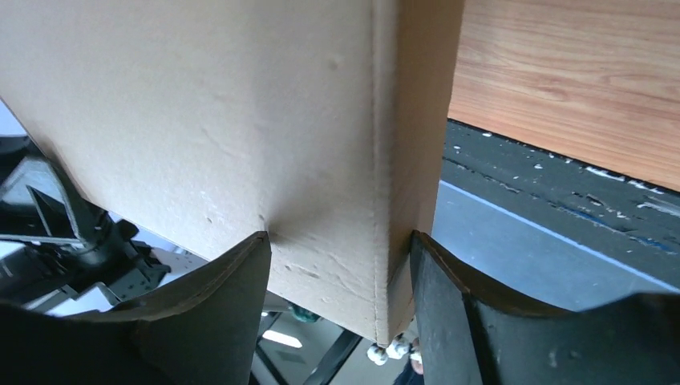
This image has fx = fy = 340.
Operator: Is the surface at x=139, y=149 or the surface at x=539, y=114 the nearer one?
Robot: surface at x=139, y=149
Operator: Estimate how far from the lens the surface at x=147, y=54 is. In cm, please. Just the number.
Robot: 12.0
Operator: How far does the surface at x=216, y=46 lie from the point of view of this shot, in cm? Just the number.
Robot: 10.2
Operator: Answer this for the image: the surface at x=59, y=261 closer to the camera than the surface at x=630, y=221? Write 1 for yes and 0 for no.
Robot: 0
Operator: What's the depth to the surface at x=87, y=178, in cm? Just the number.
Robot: 23.4
